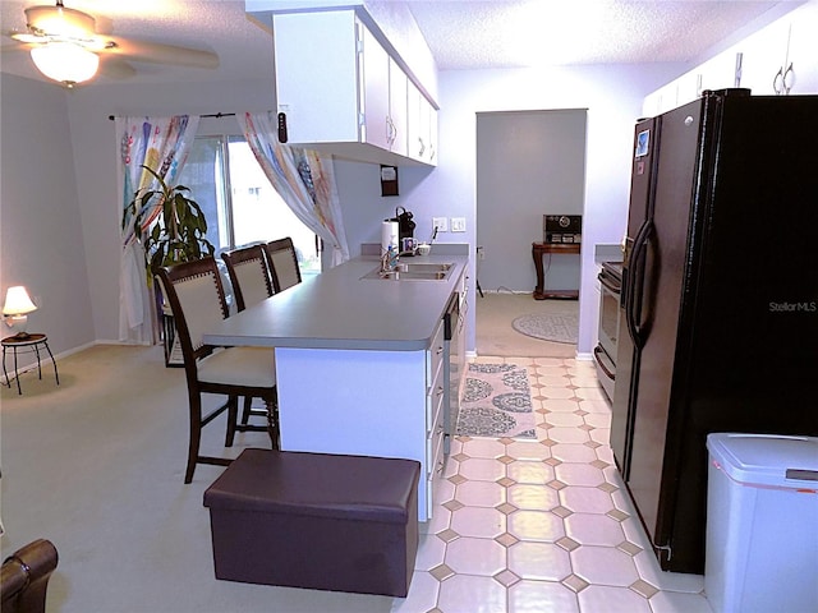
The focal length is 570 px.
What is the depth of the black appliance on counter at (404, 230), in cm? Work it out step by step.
Edges: (397, 207), (412, 251)
Real size ~ 34.8 cm
Size in pixels = sqrt((412 - 397)**2 + (251 - 207)**2) = 46 px
Distance from the camera = focal length * real size / size in pixels = 570 * 34.8 / 46 = 431.2 cm
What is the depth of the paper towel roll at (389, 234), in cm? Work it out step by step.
Edges: (388, 219), (388, 250)
Real size ~ 20.8 cm
Size in pixels = 250 - 219 = 31 px
Distance from the camera = focal length * real size / size in pixels = 570 * 20.8 / 31 = 382.5 cm
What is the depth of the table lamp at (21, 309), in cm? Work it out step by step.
Edges: (24, 286), (12, 337)
Real size ~ 37.4 cm
Size in pixels = sqrt((24 - 12)**2 + (337 - 286)**2) = 52 px
Distance from the camera = focal length * real size / size in pixels = 570 * 37.4 / 52 = 410.0 cm
